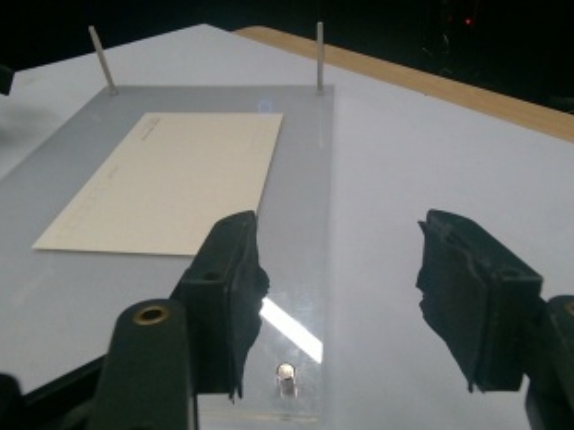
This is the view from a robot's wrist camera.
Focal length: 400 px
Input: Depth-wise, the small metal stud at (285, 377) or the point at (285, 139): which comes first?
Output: The small metal stud at (285, 377), it seems.
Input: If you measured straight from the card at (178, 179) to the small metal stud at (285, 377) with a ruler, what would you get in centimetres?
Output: ~17.6 centimetres
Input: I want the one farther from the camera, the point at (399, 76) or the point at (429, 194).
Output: The point at (399, 76) lies farther out.
